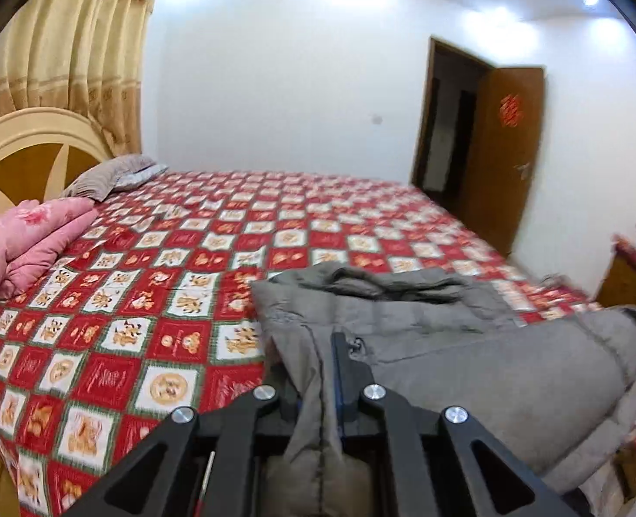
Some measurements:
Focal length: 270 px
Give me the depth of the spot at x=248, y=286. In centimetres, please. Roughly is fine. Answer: 50
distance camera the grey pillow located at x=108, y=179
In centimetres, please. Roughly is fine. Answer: 98
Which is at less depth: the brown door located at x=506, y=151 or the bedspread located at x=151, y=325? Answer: bedspread
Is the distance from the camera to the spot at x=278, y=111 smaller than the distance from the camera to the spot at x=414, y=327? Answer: Nope.
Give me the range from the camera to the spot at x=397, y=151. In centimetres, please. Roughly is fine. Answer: 238
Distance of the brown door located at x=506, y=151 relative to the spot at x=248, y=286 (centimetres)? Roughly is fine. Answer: 274
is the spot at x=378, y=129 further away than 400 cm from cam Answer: Nope.
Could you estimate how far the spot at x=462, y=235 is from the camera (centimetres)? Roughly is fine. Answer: 91
